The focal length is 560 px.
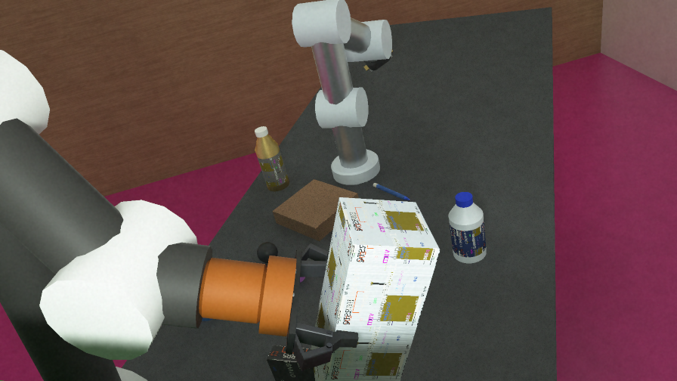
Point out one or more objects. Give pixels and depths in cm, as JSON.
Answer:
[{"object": "ball", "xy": [267, 251], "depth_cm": 113.1}, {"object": "pen", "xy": [391, 191], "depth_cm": 126.2}, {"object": "bottle", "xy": [467, 230], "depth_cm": 98.9}]

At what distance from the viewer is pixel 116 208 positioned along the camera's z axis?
51.5cm

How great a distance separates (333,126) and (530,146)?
46.4cm

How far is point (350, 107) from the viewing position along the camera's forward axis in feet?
4.020

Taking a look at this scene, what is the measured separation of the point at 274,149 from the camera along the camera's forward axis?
52.33 inches

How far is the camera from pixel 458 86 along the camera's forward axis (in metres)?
1.654

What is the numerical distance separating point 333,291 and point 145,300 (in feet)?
0.522

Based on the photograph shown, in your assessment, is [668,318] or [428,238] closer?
[428,238]

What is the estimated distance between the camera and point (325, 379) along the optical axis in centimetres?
51.1

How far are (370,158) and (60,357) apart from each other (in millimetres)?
876

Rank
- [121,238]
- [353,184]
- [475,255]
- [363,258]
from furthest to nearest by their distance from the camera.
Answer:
[353,184] → [475,255] → [121,238] → [363,258]

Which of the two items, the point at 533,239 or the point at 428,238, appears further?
the point at 533,239

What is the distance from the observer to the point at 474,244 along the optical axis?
1007 millimetres

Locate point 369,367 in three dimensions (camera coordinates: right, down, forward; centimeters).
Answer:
(2.8, 16.2, 51.1)

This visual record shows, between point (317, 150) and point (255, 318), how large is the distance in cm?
104.3

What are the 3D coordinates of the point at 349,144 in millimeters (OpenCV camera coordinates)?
(25, -108, 1294)

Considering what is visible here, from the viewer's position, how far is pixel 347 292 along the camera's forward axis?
462 mm

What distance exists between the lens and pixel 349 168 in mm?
1332
